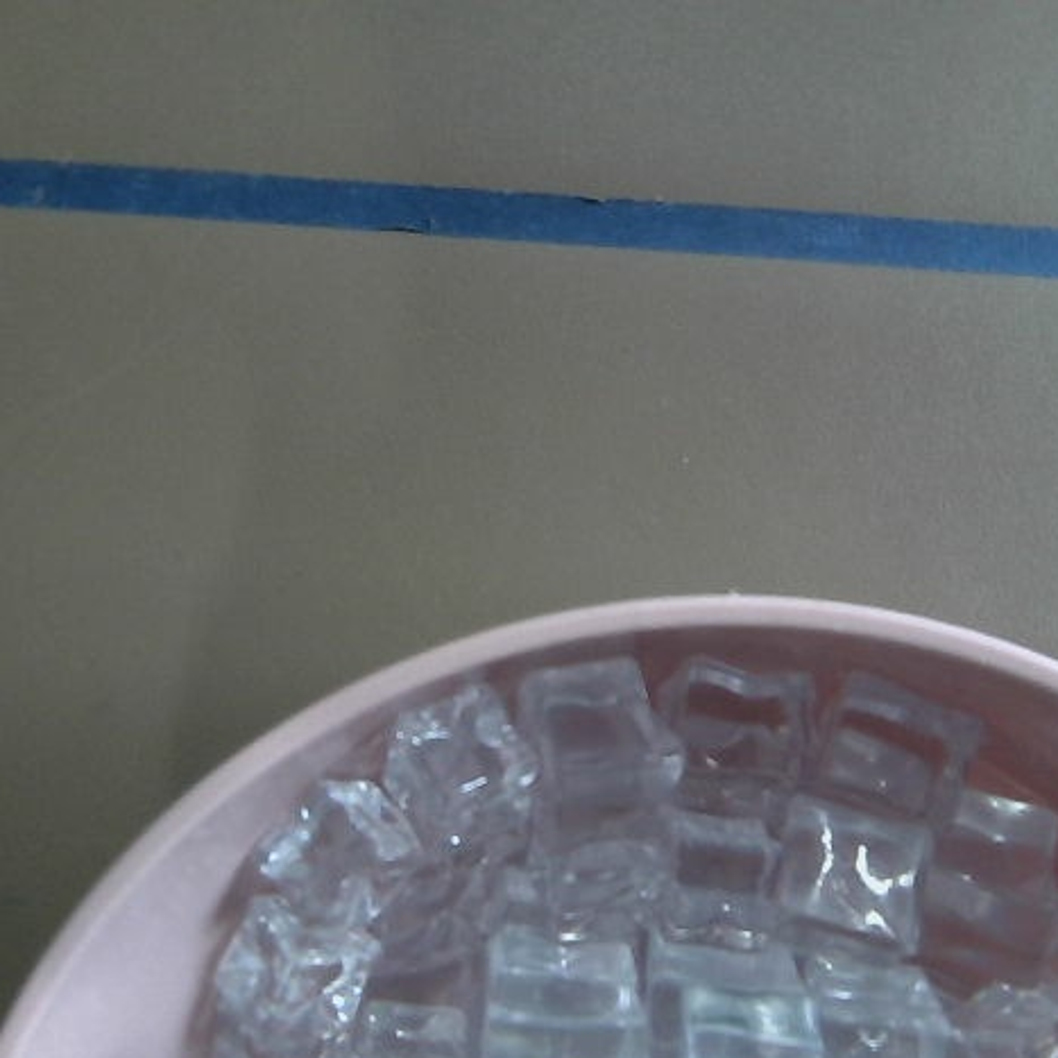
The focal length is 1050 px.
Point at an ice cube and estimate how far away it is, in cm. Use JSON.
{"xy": [848, 866], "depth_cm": 17.1}
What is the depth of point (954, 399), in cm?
22.0
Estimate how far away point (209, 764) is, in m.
0.227
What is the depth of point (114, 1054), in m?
0.155
